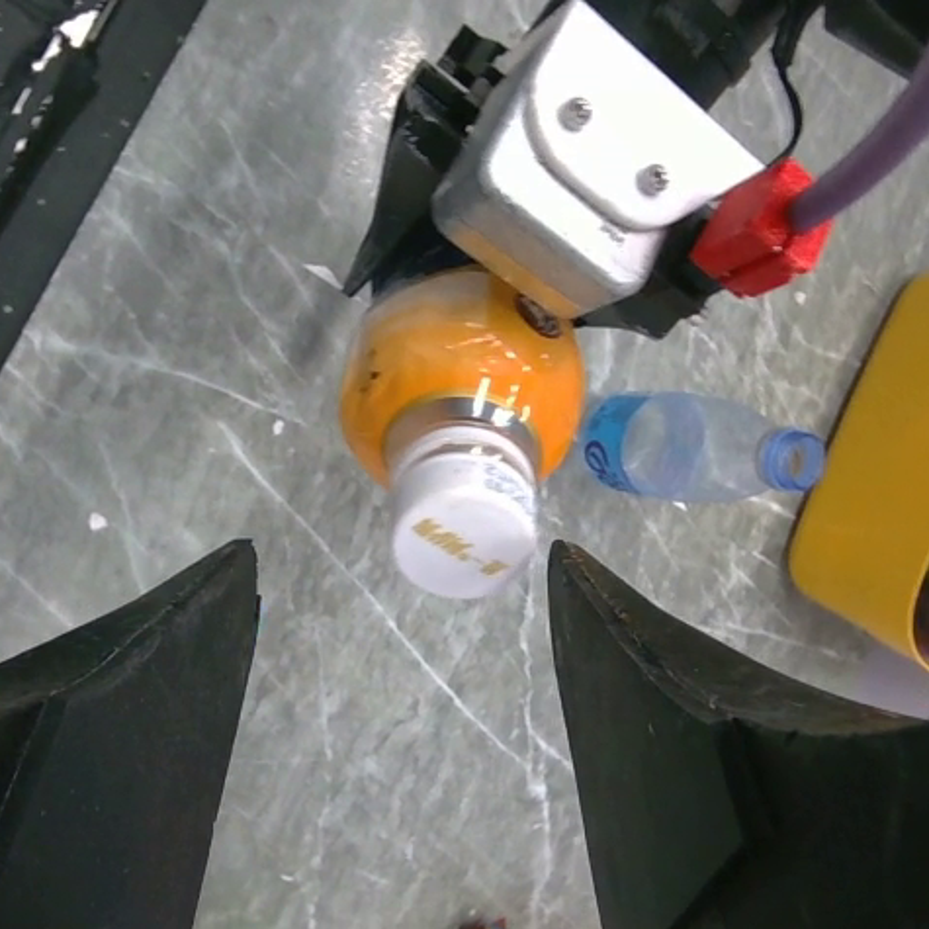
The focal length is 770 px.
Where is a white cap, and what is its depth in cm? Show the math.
Pixel: (462, 536)
Endpoints: (464, 427), (464, 597)
Apparent size = 597 - 427 = 170 px
Real size ≈ 3.5 cm
Depth = focal length × real size / apparent size = 770 × 3.5 / 170 = 15.9 cm
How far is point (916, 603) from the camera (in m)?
0.550
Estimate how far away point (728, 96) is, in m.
0.507
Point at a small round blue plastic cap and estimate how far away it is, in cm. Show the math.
Pixel: (793, 460)
Endpoints: (793, 429), (793, 489)
Apparent size = 489 - 429 = 60 px
Real size ≈ 3.0 cm
Depth = focal length × real size / apparent size = 770 × 3.0 / 60 = 38.5 cm
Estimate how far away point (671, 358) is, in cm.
53.0
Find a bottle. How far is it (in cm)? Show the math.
Pixel: (462, 380)
Endpoints: (343, 390), (557, 467)
Apparent size = √((557 - 343)² + (467 - 390)²) = 227 px
Real size ≈ 5.4 cm
Depth = focal length × real size / apparent size = 770 × 5.4 / 227 = 18.3 cm
